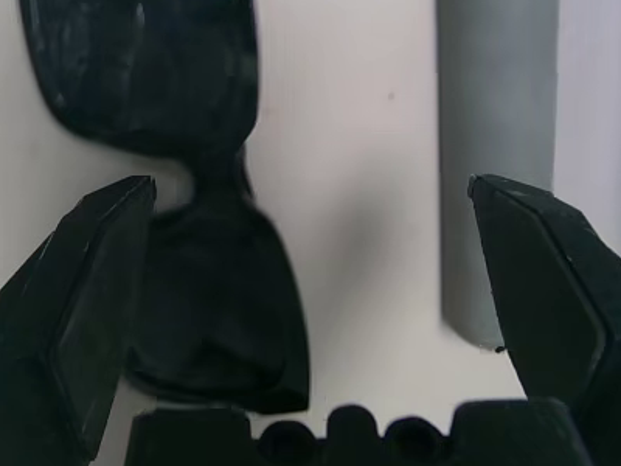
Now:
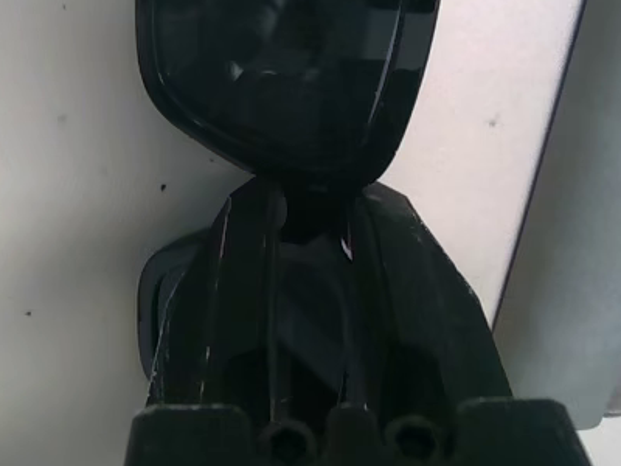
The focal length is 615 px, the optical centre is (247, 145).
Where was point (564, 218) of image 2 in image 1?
[463, 158]
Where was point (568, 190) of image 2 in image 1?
[460, 134]
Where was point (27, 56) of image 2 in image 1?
[8, 101]
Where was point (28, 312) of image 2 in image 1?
hidden
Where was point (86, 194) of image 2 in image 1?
[72, 207]
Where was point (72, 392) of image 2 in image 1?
hidden
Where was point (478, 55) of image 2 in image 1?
[364, 43]
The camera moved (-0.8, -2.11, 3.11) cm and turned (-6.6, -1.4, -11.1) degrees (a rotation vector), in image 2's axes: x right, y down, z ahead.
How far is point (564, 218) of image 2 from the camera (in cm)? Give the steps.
In image 1: (463, 158)
Lens distortion: small
Without the rotation = (463, 158) rotated by (6.6, 1.4, 11.1) degrees = (480, 131)
Shift in y = 131 - 218 = -87 px
Pixels from centre = 131 - 145 = -14 px
Depth = (focal length * move down - pixels from centre * move ahead) / shift = (615 * (-2.11) - (-14) * 3.11) / (-87) = (-1297.65 - (-43.54)) / (-87) = -1254.11 / (-87) = 14.4 cm
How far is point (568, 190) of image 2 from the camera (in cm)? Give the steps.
In image 1: (460, 134)
Lens distortion: small
Without the rotation = (460, 134) rotated by (6.6, 1.4, 11.1) degrees = (483, 106)
Shift in x = 483 - 568 = -85 px
Pixels from centre = 483 - 247 = 236 px
Depth = (focal length * move right - pixels from centre * move ahead) / shift = (615 * (-0.8) - 236 * 3.11) / (-85) = (-492 - 733.96) / (-85) = -1225.96 / (-85) = 14.4 cm
